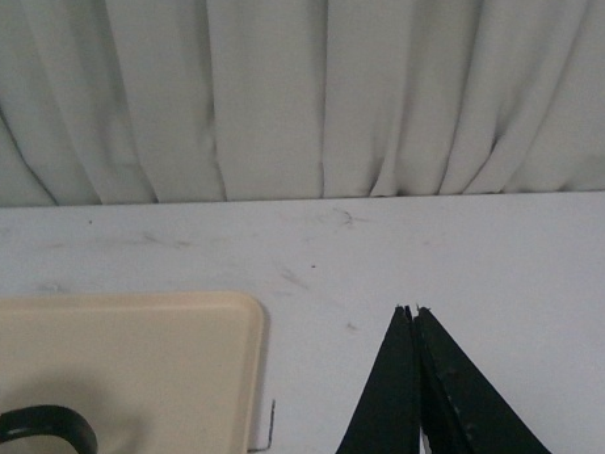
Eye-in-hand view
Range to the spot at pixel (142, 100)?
46.1 centimeters
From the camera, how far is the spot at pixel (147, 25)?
41.1 centimeters
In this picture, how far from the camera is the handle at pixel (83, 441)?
28.3 centimeters
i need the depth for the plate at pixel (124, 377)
38.9 centimeters
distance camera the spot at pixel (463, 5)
40.9 centimeters
